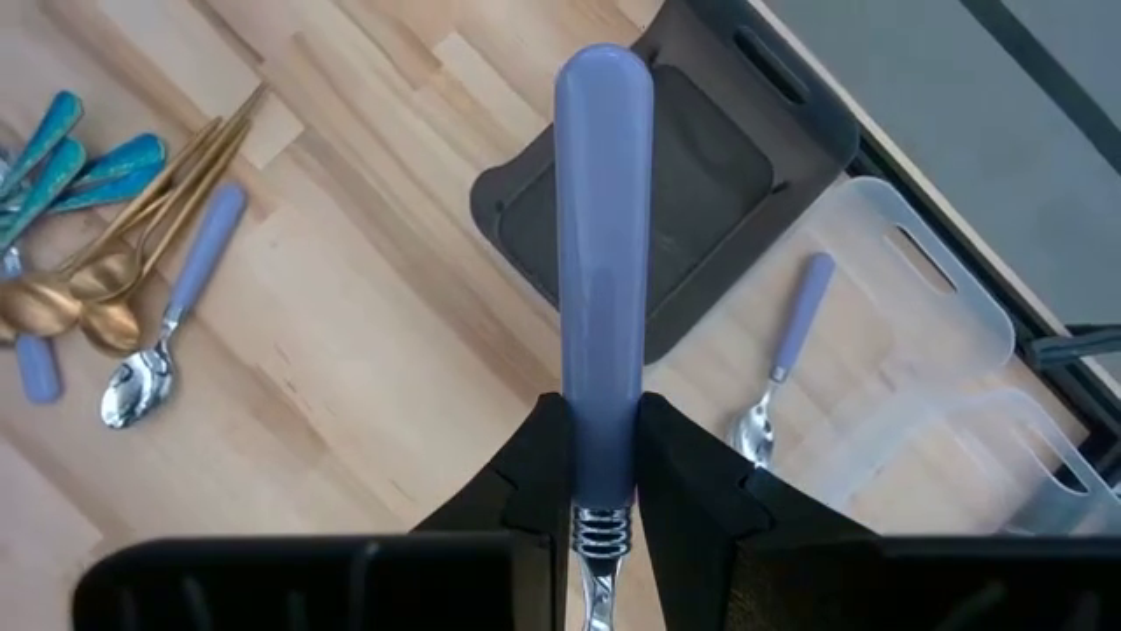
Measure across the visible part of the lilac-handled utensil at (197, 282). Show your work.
Real size ≈ 16.2 cm
Endpoints: (117, 428), (245, 197)
Size in the image = √((245 - 117)² + (428 - 197)²) = 264 px
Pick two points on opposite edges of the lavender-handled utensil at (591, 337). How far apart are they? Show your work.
Real size ≈ 1.4 cm
Endpoints: (563, 337), (643, 337)
Size in the image = 643 - 563 = 80 px
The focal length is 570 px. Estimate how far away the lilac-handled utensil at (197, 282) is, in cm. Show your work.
Depth = focal length · real size / size in the image = 570 · 16.2 / 264 = 35.0 cm
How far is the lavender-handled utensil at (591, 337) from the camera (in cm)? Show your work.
Depth = focal length · real size / size in the image = 570 · 1.4 / 80 = 10.0 cm
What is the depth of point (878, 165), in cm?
38.7
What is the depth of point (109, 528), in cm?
35.8
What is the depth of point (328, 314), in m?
0.371
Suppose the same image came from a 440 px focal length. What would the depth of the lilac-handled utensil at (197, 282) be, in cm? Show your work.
Depth = focal length · real size / size in the image = 440 · 16.2 / 264 = 27.0 cm
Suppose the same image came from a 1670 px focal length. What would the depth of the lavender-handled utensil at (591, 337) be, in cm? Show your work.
Depth = focal length · real size / size in the image = 1670 · 1.4 / 80 = 29.2 cm
